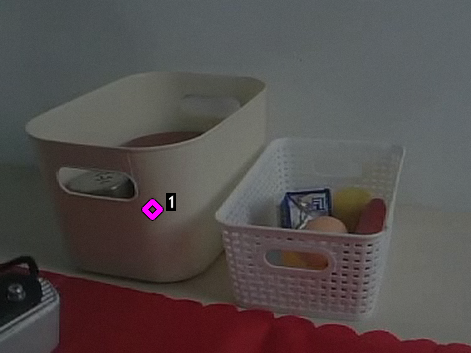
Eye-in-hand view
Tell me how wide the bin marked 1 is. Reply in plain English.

The span of the bin marked 1 from edge to edge is 0.183 meters.

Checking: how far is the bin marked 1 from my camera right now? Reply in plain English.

In this image, the depth of the bin marked 1 is roughly 0.546 meters.

